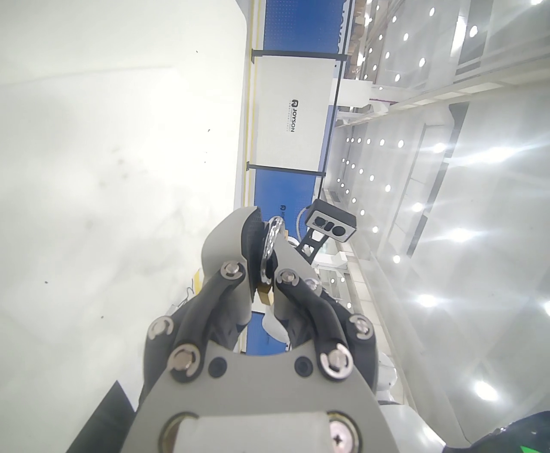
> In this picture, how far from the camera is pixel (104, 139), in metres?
0.194 m
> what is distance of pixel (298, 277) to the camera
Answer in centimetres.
9.4 cm
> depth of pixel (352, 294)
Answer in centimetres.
598.3 cm
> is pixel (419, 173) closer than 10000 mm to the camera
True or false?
true
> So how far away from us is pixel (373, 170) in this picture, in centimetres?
618.6 cm
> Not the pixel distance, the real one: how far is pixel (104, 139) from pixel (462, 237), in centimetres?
522.5 cm
